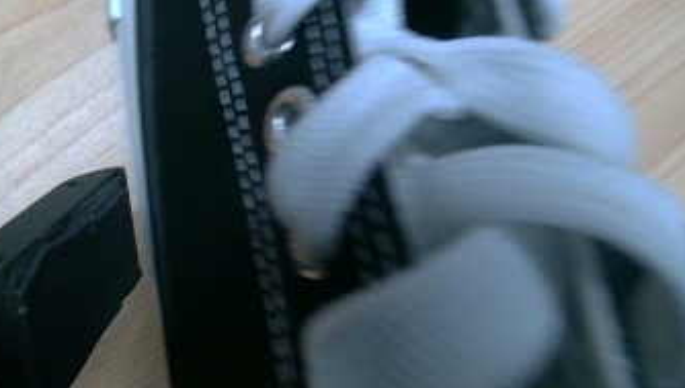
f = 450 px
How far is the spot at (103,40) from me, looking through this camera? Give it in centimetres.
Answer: 10.6 cm
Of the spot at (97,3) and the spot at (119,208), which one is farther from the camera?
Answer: the spot at (97,3)
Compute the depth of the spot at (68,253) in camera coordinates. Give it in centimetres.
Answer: 6.6 cm
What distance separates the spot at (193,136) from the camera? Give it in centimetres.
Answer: 7.0 cm
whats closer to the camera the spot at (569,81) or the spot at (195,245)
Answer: the spot at (569,81)
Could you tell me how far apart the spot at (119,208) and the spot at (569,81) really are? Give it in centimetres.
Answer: 7.5 cm
